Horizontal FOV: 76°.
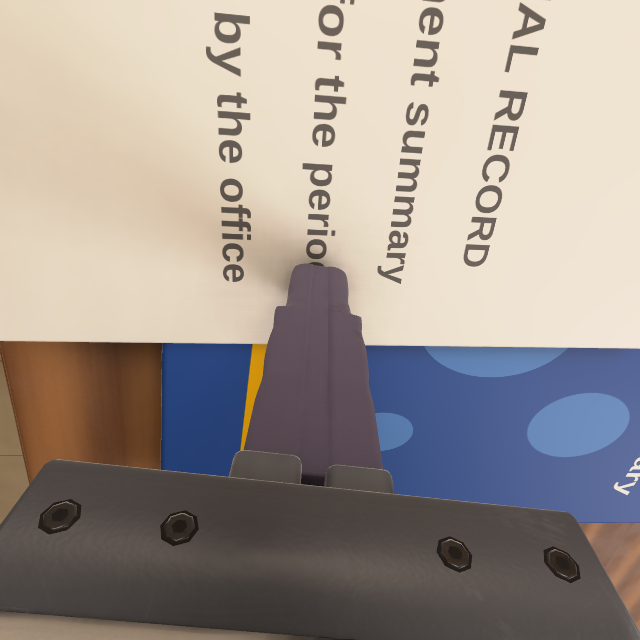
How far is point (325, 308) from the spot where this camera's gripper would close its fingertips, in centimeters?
3.6

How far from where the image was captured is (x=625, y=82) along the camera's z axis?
0.491ft

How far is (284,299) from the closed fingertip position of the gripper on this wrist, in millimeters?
16

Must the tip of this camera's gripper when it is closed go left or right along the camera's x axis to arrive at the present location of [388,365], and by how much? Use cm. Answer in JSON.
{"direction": "right", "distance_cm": 3.4}

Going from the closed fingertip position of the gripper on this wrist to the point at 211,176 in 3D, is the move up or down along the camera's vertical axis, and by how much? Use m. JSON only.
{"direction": "up", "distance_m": 0.038}

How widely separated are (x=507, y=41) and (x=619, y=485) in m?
0.27

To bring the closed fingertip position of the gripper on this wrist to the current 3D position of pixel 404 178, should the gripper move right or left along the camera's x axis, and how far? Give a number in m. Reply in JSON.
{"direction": "right", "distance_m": 0.033}

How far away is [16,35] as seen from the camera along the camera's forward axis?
127 millimetres

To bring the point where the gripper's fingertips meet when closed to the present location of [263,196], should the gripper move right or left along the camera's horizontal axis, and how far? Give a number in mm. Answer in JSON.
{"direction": "left", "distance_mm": 20}

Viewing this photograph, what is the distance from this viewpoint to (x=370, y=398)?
9.7 cm

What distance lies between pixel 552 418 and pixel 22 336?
266 millimetres

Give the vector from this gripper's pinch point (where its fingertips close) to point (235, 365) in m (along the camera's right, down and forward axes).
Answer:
(-0.038, 0.036, 0.022)

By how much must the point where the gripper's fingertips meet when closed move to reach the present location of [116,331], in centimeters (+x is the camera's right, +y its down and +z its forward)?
(-8.4, 1.9, 0.5)

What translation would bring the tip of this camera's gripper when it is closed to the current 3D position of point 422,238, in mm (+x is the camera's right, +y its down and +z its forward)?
(43, -19, 0)

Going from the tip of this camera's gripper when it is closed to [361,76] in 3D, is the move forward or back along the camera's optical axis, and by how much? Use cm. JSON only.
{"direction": "back", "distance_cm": 2.7}

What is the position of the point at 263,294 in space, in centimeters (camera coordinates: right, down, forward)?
(-2.4, -1.1, 17.2)

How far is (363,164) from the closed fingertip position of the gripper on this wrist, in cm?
4.9

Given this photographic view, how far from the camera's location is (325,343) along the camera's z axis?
115 mm

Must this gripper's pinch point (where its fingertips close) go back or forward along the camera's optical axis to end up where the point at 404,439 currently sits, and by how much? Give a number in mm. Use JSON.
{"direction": "forward", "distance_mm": 57}
